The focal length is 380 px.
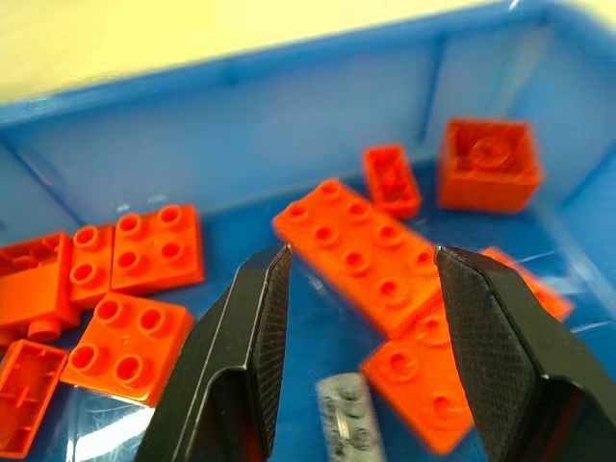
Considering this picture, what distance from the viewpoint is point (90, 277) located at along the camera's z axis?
5.44 inches

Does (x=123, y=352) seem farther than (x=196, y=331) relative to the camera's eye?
Yes

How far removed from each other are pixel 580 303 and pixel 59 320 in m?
0.19

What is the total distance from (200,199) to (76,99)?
5.8 cm

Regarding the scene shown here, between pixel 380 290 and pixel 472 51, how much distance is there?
101 millimetres

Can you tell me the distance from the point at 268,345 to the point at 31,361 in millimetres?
104

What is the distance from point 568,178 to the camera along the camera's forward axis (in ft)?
0.46

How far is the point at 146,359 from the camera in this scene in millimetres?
123

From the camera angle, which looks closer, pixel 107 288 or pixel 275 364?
pixel 275 364

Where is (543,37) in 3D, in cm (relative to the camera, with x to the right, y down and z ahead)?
(8.7, -7.0, 13.6)

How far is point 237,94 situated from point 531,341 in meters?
0.11

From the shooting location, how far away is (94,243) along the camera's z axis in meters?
0.15

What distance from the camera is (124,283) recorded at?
0.457ft

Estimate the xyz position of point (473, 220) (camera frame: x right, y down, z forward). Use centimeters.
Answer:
(7.0, -0.4, 15.6)

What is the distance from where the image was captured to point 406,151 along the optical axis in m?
0.17

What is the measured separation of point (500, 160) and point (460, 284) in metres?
0.09

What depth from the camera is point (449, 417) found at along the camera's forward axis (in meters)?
0.11

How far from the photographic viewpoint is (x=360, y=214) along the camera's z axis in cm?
14.7

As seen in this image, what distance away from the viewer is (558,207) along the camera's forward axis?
149 millimetres

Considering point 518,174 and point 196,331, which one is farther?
point 518,174

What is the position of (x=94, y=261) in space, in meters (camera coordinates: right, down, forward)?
(-0.081, 0.012, 0.146)
